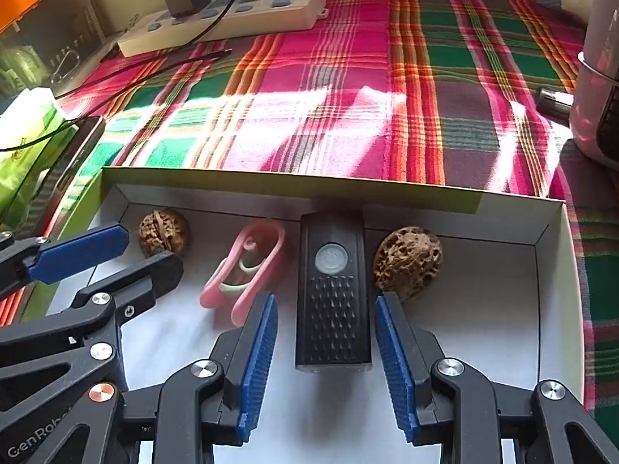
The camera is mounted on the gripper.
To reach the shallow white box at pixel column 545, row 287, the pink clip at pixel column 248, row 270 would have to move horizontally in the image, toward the right.
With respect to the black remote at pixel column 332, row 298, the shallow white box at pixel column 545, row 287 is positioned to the right in the frame.
